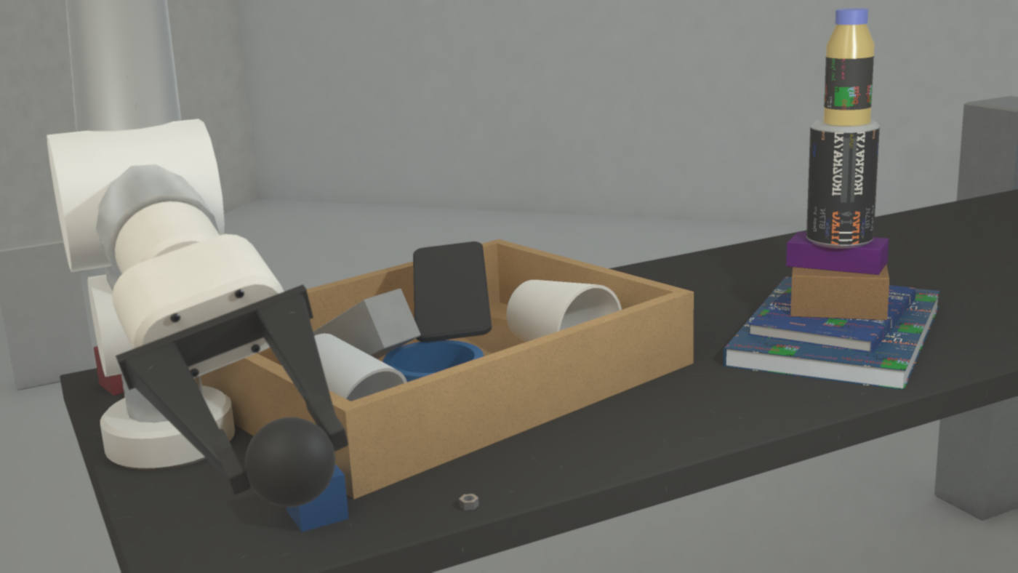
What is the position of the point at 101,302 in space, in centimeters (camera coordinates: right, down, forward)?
(-33.0, 1.3, 91.9)

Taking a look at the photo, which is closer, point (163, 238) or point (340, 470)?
point (163, 238)

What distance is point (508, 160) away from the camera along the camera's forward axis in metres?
4.732

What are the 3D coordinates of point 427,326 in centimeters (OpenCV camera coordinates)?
(-7.7, 3.8, 108.1)

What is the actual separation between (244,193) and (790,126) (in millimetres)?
2419

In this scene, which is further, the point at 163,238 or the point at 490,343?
the point at 490,343

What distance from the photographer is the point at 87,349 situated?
10.313 feet

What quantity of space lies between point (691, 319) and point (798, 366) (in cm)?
11.2

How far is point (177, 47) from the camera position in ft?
15.147

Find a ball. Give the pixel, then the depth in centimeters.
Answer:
[290, 462], 48.8 centimeters

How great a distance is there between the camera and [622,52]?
4.422 metres

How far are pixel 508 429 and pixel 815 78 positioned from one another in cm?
351.2

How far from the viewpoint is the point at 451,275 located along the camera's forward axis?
1.146 meters

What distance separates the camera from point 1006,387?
3.541 ft

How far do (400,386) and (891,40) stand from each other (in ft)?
11.788

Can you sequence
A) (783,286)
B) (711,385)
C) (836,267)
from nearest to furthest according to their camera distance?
(711,385) < (836,267) < (783,286)

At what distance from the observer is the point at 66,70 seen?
13.306ft

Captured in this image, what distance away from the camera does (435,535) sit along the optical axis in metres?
0.832
